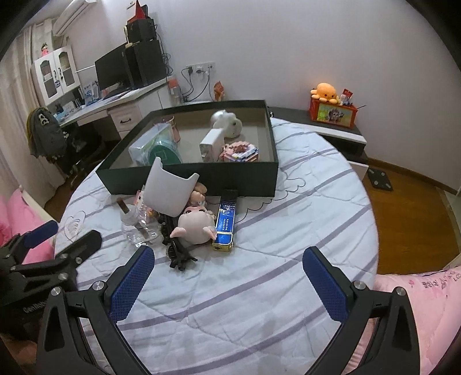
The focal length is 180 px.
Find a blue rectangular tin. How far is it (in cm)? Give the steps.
Location: (226, 220)
Edges: (217, 218), (234, 221)
Apparent size = √((234 - 217)² + (221 - 218)²) = 17 px
Actual size ≈ 1.9 cm
Distance from the camera = focal length × actual size / apparent size = 180 × 1.9 / 17 = 20.1 cm
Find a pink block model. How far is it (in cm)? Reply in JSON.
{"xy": [238, 151], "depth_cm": 27.0}
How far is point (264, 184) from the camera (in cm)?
21.3
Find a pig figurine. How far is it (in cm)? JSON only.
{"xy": [196, 225], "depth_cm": 17.1}
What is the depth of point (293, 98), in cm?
114.5
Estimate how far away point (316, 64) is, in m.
0.882
